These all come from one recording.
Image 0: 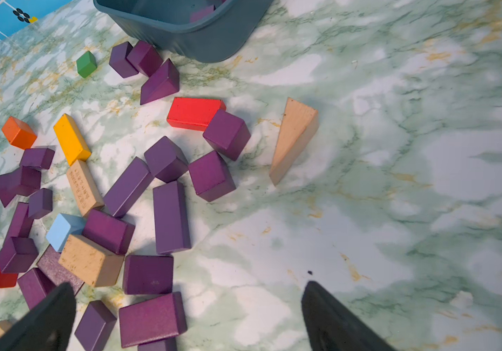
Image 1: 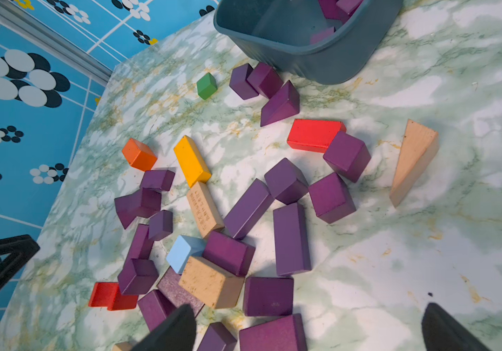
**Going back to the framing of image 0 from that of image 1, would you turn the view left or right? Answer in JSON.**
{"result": "right"}

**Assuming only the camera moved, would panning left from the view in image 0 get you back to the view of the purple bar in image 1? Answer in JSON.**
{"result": "yes"}

